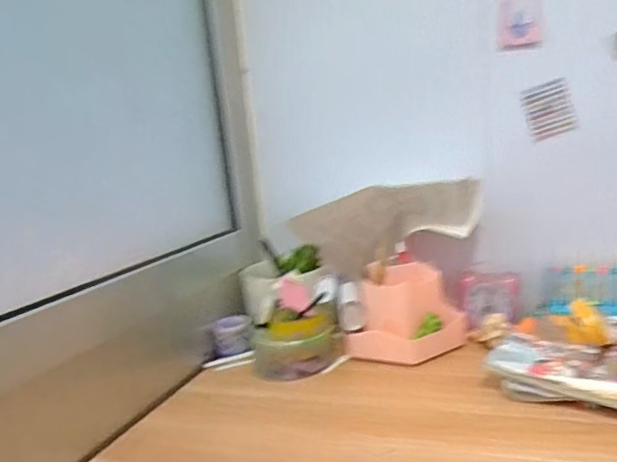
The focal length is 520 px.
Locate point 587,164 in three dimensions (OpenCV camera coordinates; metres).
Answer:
(0.416, -0.099, 0.734)

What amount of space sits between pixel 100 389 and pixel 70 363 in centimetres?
5.9

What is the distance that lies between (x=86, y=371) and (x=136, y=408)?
0.101 m

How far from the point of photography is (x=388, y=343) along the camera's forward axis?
73.7cm

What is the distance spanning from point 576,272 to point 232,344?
0.530 metres

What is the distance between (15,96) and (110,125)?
13.6cm

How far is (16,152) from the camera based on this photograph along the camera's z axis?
60.8cm

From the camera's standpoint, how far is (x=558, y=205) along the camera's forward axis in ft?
2.512

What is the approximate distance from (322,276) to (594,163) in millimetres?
444

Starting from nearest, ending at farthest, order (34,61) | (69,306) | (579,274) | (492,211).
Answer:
(69,306)
(34,61)
(579,274)
(492,211)

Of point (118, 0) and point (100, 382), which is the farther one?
point (118, 0)

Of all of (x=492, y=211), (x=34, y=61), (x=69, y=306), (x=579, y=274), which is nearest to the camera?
(x=69, y=306)

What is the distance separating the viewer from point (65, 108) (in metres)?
0.679

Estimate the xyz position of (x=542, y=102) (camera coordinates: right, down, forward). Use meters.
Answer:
(0.349, -0.192, 0.747)

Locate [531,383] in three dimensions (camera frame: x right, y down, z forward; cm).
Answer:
(24.8, 17.0, 55.2)

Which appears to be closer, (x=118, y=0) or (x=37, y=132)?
(x=37, y=132)

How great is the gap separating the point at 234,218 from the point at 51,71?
350 millimetres

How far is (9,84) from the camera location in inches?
24.15

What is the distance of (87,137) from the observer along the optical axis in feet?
2.331

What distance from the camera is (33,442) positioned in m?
0.558

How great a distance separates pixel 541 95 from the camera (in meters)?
0.745

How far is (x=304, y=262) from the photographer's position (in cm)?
86.9

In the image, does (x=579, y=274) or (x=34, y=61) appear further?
(x=579, y=274)
